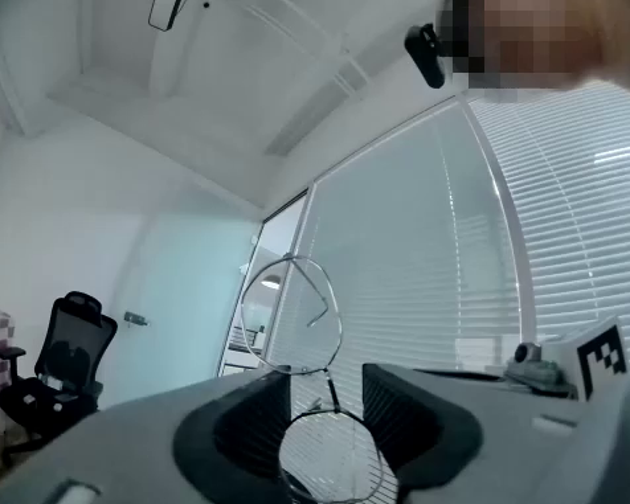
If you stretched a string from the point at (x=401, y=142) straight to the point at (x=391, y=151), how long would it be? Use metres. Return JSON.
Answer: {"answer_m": 0.075}
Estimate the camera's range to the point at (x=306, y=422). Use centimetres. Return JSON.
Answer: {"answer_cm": 61.8}
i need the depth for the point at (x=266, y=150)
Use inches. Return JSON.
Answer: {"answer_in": 102.1}
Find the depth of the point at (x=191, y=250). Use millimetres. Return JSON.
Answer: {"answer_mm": 1741}
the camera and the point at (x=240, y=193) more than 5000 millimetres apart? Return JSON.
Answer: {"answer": false}
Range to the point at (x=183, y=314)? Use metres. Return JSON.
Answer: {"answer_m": 1.562}
